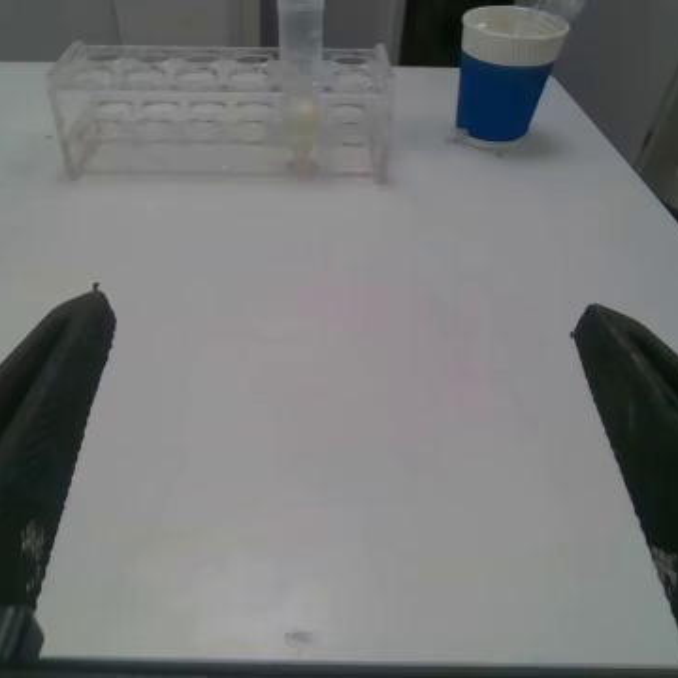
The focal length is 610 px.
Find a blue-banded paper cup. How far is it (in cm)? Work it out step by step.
Pixel: (513, 38)
Opposite edges: (459, 74), (546, 80)
Span in pixels = √((546 − 459)² + (80 − 74)²) = 87 px
Actual span ≈ 6.4 cm
Distance from the camera = focal length × actual span ÷ span in pixels = 610 × 6.4 ÷ 87 = 44.9 cm
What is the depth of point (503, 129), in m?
0.481
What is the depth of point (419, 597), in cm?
22.5
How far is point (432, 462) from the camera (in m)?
0.269
